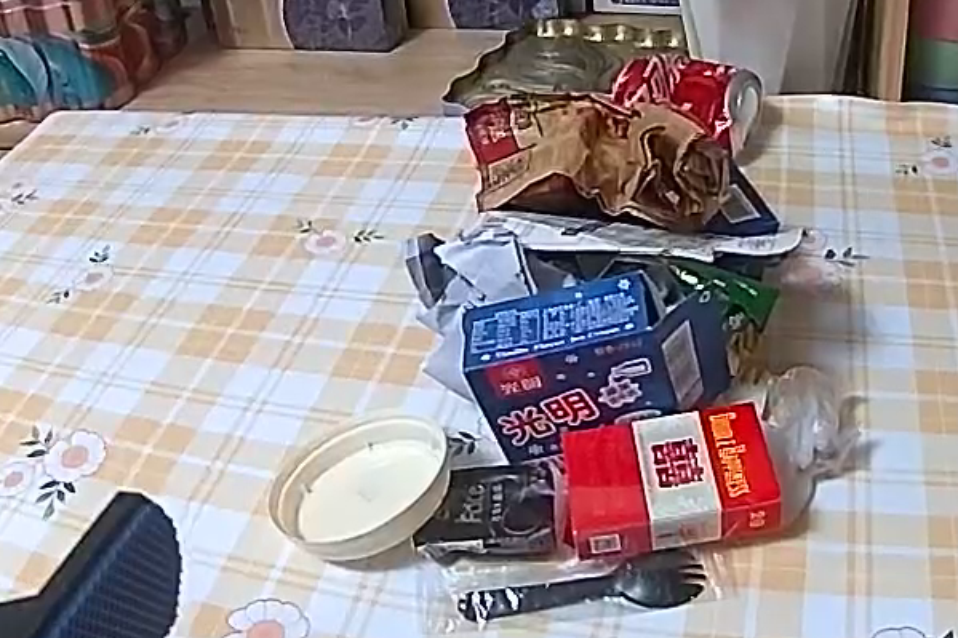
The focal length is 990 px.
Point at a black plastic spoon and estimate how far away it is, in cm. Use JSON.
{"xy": [578, 589], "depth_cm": 40.3}
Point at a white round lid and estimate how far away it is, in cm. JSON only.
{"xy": [365, 488], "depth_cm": 45.4}
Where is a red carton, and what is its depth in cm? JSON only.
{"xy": [677, 485], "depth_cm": 40.5}
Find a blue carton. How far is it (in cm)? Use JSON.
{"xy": [578, 360], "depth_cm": 41.4}
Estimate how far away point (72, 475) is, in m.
0.465
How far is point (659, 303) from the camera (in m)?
0.424
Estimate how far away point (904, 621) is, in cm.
37.8
